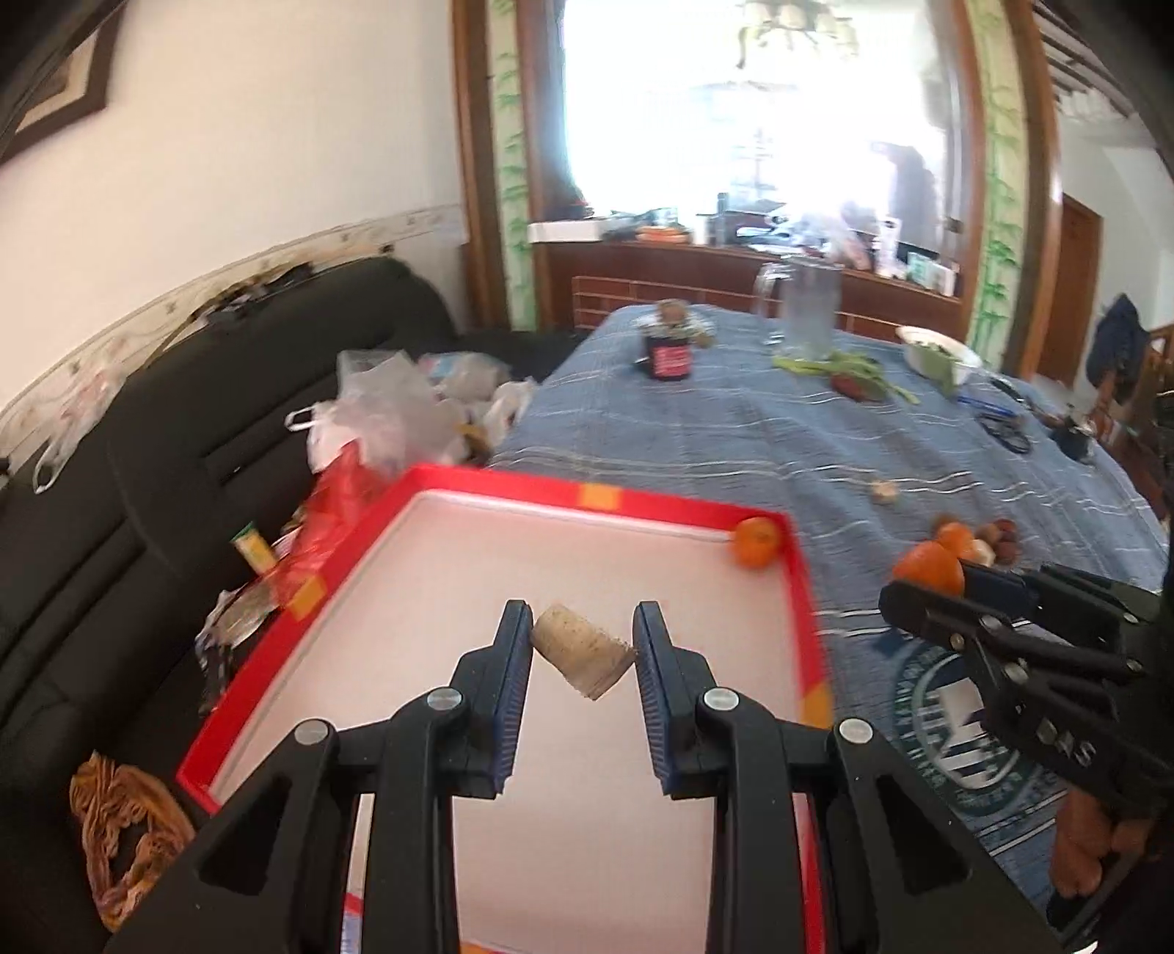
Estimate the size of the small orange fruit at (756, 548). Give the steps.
Actual span ≈ 3.1 cm
Opposite edges: (756, 516), (756, 569)
Span in pixels = 569 − 516 = 53 px
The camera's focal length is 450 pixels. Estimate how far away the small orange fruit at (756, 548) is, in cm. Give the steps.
Distance from the camera = focal length × actual span ÷ span in pixels = 450 × 3.1 ÷ 53 = 26.3 cm
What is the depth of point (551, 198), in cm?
115.8
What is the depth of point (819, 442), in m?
0.373
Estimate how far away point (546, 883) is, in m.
0.123
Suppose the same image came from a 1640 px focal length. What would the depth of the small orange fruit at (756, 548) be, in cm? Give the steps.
Distance from the camera = focal length × actual span ÷ span in pixels = 1640 × 3.1 ÷ 53 = 95.9 cm
